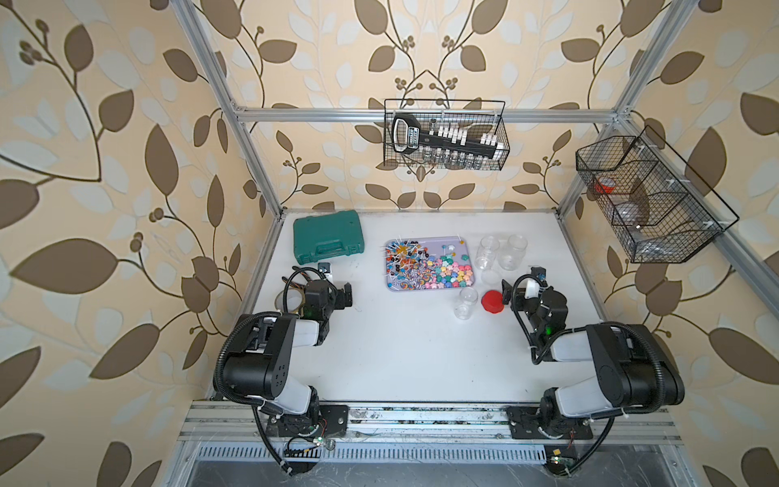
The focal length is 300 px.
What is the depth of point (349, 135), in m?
1.00
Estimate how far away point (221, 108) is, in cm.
90.8
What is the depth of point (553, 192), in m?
1.19
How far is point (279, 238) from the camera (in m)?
1.15
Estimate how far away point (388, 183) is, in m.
1.16
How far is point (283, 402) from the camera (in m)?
0.55
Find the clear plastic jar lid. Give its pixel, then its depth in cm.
(489, 277), 104.0 cm
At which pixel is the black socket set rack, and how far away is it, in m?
(407, 135), 0.873 m
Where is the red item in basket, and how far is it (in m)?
(607, 189), 0.833 m
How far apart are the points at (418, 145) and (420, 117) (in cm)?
10.6
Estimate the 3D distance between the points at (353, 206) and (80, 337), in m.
0.87
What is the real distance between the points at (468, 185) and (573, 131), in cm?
38.8
